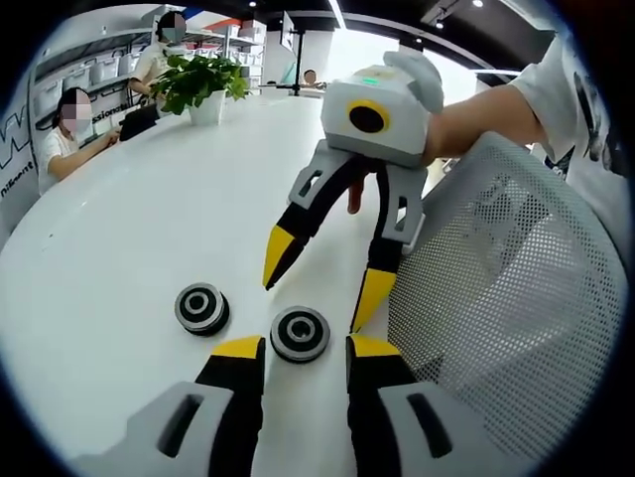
* **proximity winner the spot at pixel <334, 161> vs the spot at pixel <265, 130>:** spot at pixel <334, 161>
* **proximity winner the spot at pixel <335, 226> vs the spot at pixel <276, 238>:** spot at pixel <276, 238>
* **proximity winner the spot at pixel <323, 304> vs the spot at pixel <173, 143>:** spot at pixel <323, 304>
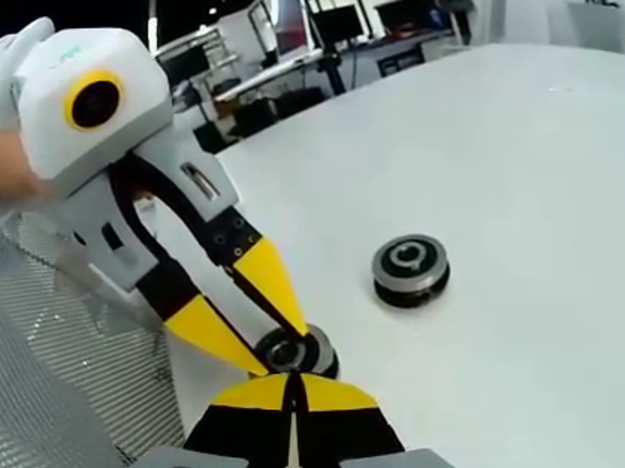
* **proximity winner the spot at pixel <253, 245> vs the spot at pixel <248, 51>:** spot at pixel <253, 245>
* **proximity winner the spot at pixel <420, 328> vs the spot at pixel <316, 48>:** spot at pixel <420, 328>
* **proximity winner the wheel at <411, 269> vs the spot at pixel <346, 36>:** wheel at <411, 269>
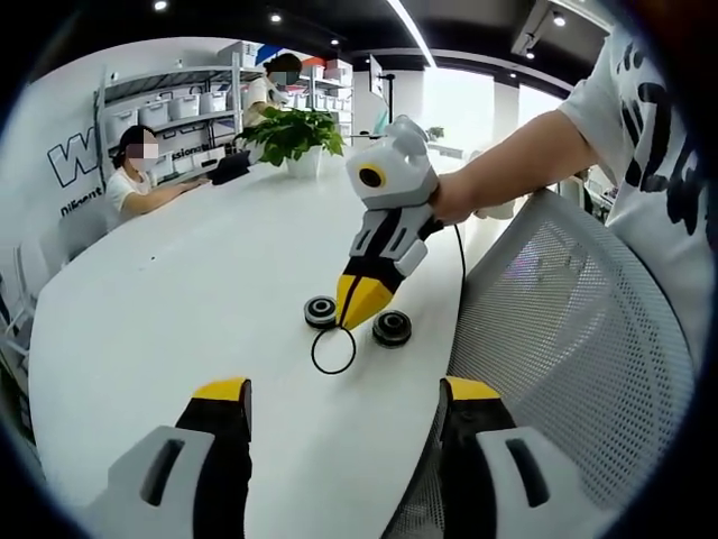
* **proximity winner the spot at pixel <533, 267> vs the potted plant at <294, 133>:** spot at pixel <533, 267>
* **proximity winner the spot at pixel <408, 73> vs the spot at pixel <327, 284>:** spot at pixel <327, 284>
* **proximity winner the spot at pixel <348, 109> vs the spot at pixel <249, 218>:** spot at pixel <249, 218>
